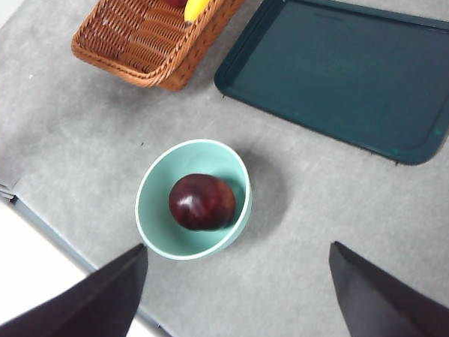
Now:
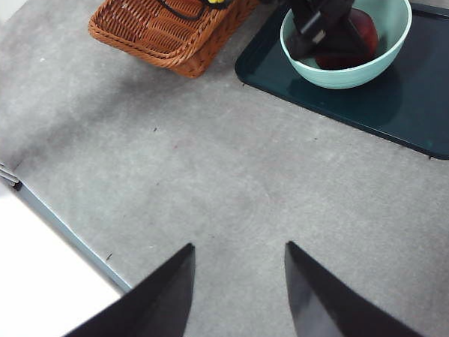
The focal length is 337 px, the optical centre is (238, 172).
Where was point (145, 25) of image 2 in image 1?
[127, 39]
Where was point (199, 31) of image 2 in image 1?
[176, 49]
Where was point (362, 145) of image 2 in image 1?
[334, 153]
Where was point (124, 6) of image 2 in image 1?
[104, 22]
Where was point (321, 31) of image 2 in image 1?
moved
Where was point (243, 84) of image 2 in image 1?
[223, 96]
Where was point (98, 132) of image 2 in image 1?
[89, 148]
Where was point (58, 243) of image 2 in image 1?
[59, 257]
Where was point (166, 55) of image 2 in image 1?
[147, 75]
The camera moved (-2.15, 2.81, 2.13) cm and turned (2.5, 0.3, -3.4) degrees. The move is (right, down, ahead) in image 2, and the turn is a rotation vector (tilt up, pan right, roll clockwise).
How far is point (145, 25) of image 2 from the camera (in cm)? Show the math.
Match in image 1: (127, 39)
Lens distortion: small
With the camera's turn undone = (127, 39) rotated by (-2.5, -0.3, 3.4) degrees = (134, 49)
Parallax in y = 49 - 25 = 24 px
Pixels from centre = 49 - 172 = -123 px
Depth = (focal length * move down - pixels from centre * move ahead) / parallax = (337 * 2.81 - (-123) * 2.13) / 24 = (946.97 - (-261.99)) / 24 = 1208.96 / 24 = 50.4 cm
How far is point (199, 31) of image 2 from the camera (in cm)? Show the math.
Match in image 1: (176, 49)
Lens distortion: small
With the camera's turn undone = (176, 49) rotated by (-2.5, -0.3, 3.4) degrees = (182, 62)
Parallax in y = 62 - 31 = 31 px
Pixels from centre = 62 - 172 = -110 px
Depth = (focal length * move down - pixels from centre * move ahead) / parallax = (337 * 2.81 - (-110) * 2.13) / 31 = (946.97 - (-234.3)) / 31 = 1181.27 / 31 = 38.1 cm
